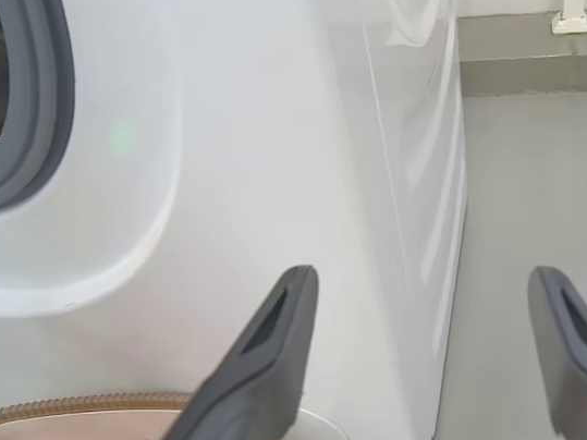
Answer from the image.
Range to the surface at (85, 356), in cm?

42.5 cm

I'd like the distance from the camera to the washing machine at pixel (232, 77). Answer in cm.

22.8 cm

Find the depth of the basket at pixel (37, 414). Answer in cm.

45.4 cm

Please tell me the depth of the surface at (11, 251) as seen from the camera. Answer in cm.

40.0 cm

